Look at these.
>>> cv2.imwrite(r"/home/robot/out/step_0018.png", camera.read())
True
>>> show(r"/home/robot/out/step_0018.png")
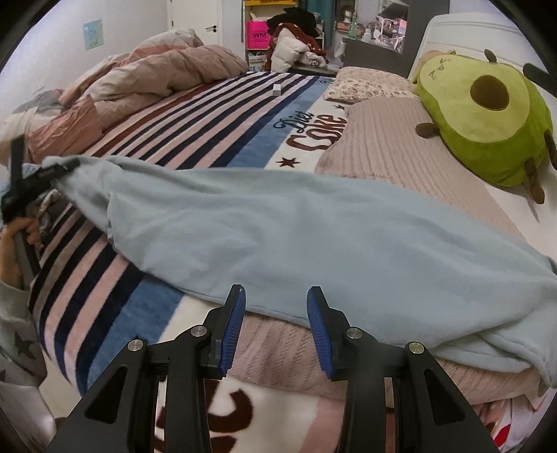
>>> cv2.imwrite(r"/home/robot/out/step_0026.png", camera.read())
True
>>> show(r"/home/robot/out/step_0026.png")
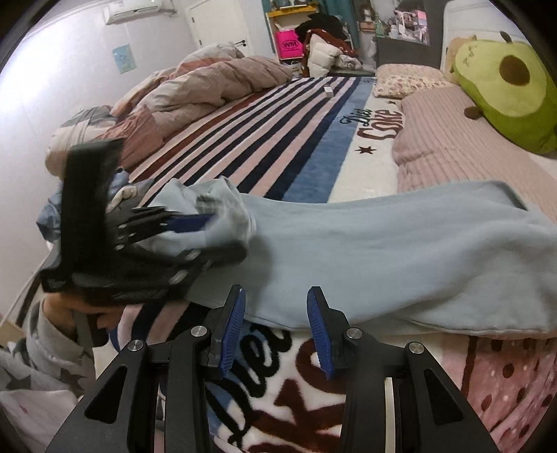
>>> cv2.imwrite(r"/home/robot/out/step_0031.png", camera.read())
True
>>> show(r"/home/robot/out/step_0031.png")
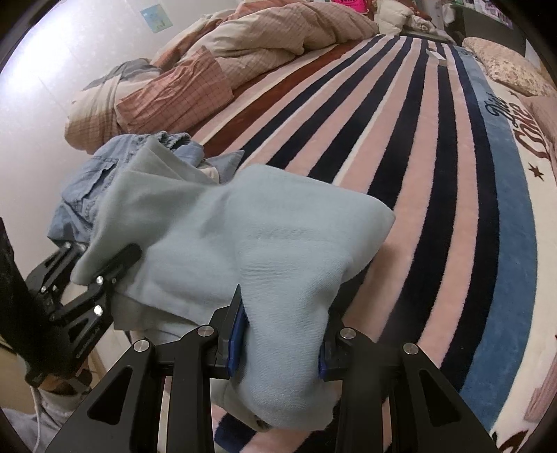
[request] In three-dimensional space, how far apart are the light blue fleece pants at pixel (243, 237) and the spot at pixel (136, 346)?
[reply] I get 3.3 inches.
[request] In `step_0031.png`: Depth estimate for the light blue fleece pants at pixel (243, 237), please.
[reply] 4.9 inches or so.
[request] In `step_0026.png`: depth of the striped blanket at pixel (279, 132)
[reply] I'd say 19.1 inches.
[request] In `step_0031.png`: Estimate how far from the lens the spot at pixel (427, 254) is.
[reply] Around 5.9 inches.
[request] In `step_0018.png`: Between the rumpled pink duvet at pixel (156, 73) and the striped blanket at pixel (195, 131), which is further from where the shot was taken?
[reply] The rumpled pink duvet is the farther one.
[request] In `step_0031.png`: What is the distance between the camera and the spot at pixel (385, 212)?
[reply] 5.0 inches or so.
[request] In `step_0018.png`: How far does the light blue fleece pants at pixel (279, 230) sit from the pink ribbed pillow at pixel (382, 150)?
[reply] That's roughly 8.0 inches.
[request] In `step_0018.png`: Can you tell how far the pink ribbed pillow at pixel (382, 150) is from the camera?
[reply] Depth: 10.4 inches.
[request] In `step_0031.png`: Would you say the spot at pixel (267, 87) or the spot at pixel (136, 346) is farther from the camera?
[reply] My answer is the spot at pixel (267, 87).
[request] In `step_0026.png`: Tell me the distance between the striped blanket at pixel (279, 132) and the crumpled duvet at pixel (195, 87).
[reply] Around 19.7 inches.
